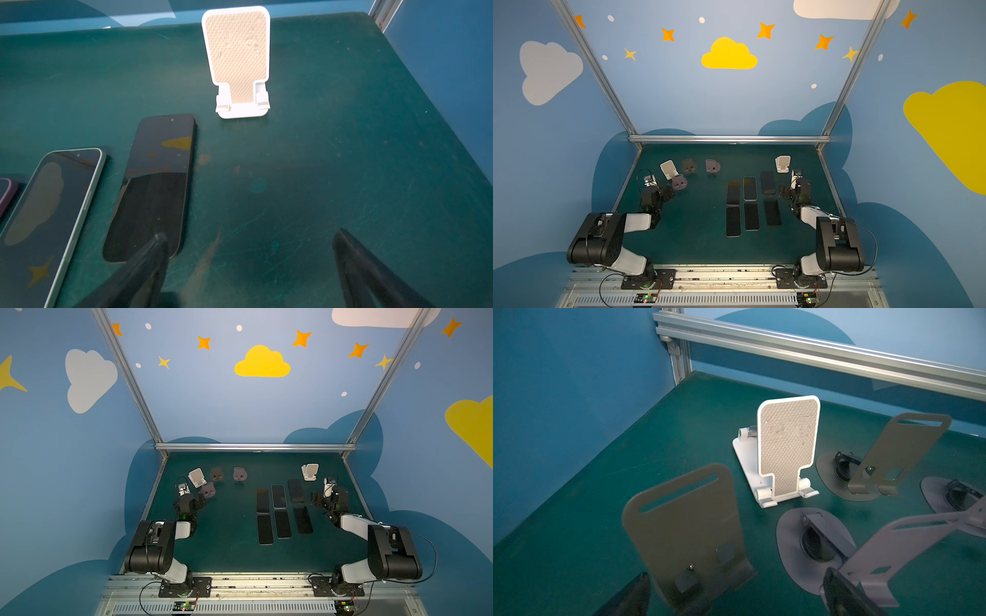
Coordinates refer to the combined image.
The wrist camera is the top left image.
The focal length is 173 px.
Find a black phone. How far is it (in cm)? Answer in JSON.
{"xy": [157, 184], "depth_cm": 18.2}
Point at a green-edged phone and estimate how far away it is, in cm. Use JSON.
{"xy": [51, 213], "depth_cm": 17.2}
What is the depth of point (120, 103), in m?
0.246
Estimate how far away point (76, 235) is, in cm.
16.4
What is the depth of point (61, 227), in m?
0.166
